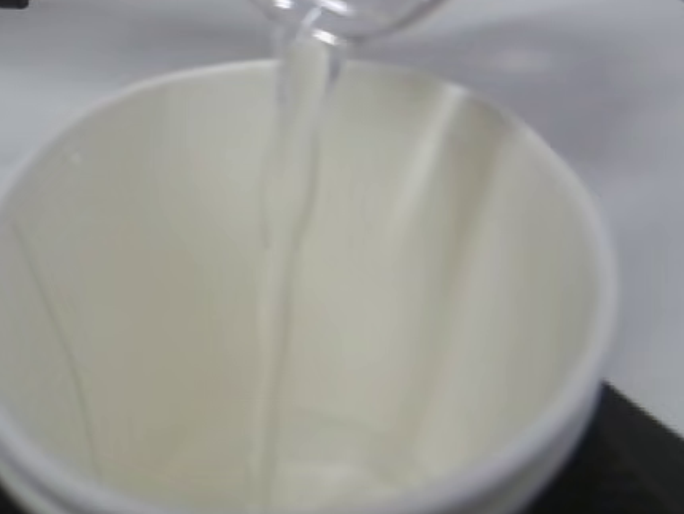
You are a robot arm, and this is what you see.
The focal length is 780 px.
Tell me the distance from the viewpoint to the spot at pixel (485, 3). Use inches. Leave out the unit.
14.8
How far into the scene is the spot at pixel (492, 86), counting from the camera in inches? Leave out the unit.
12.8
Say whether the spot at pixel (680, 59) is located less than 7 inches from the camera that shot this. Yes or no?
No
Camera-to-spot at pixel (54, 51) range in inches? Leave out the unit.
12.8
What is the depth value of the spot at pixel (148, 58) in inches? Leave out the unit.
12.8
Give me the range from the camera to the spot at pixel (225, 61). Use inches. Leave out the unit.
12.9
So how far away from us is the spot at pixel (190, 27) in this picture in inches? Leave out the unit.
13.6
